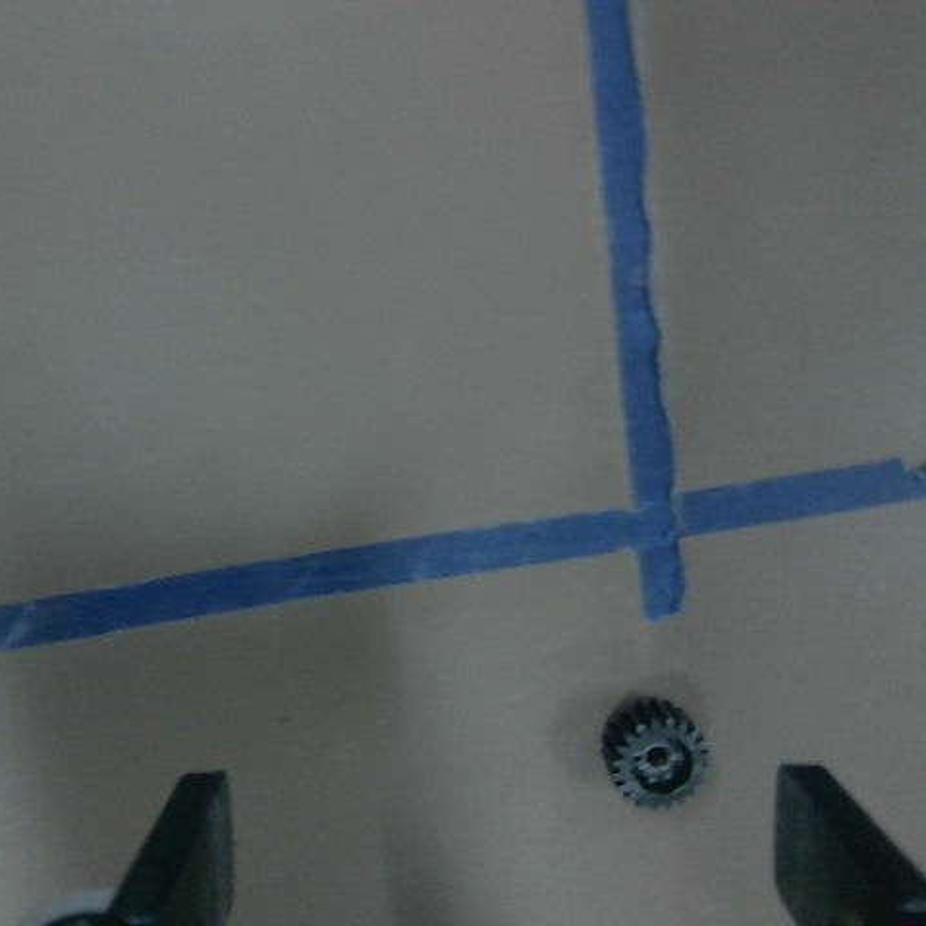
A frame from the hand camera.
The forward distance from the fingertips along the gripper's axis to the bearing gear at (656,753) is 38 mm.
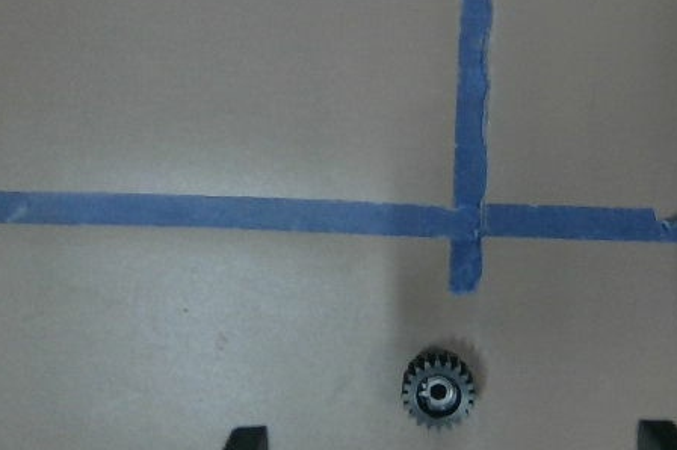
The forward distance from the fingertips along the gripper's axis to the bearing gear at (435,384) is 48 mm.
